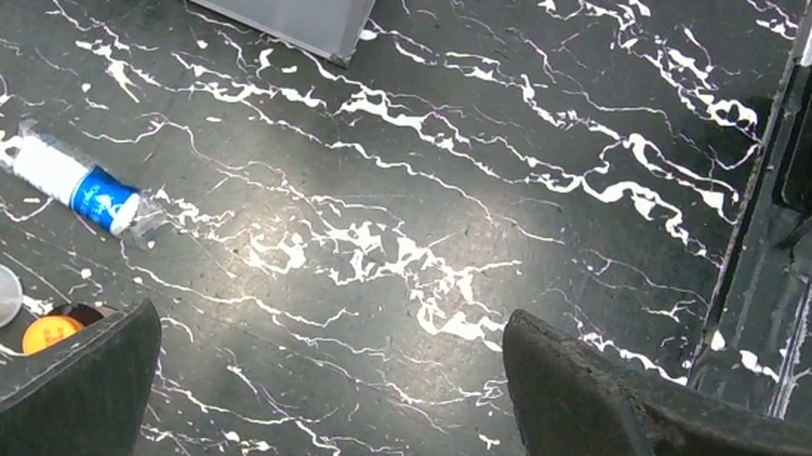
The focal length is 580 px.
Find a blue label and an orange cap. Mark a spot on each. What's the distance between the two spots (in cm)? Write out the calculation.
Blue label: at (100, 196), depth ≈ 38.6 cm
Orange cap: at (60, 324), depth ≈ 30.8 cm
Offset in the image plane ≈ 7.6 cm
Depth offset = 38.6 − 30.8 = 7.8 cm
Straight-line distance = √(offset in the image plane² + depth offset²) = √(7.6² + 7.8²) = 10.9 cm
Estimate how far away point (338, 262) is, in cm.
42.7
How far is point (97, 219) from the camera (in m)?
0.389
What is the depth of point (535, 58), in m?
0.465
